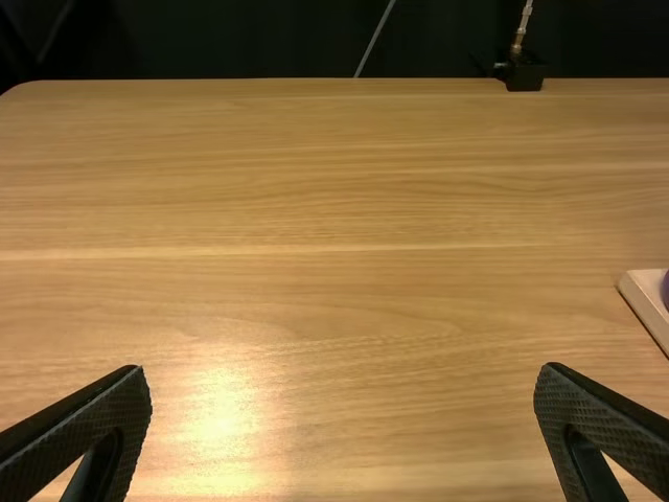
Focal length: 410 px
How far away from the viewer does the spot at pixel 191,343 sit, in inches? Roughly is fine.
It's roughly 10 inches from the lens.
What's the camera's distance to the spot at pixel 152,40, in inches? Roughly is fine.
About 21 inches.
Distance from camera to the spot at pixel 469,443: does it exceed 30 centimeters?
Nope
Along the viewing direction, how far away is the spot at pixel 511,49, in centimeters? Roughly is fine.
The camera is 56 centimeters from the spot at pixel 511,49.
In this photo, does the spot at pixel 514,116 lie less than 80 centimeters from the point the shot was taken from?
Yep
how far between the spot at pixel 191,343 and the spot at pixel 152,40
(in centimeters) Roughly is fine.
48 centimeters
